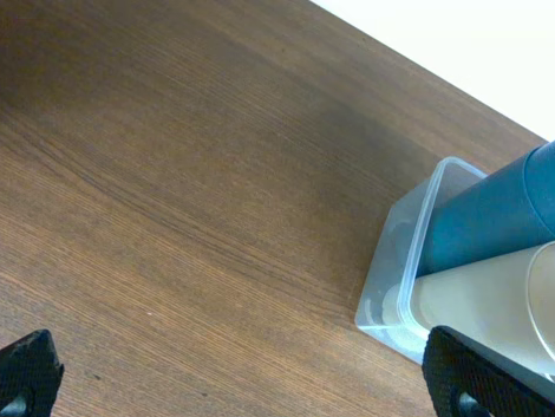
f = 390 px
Q: How much space is there between your fingertips and the blue cup near (547, 200)? Answer in millimeters. Number only.
A: 277
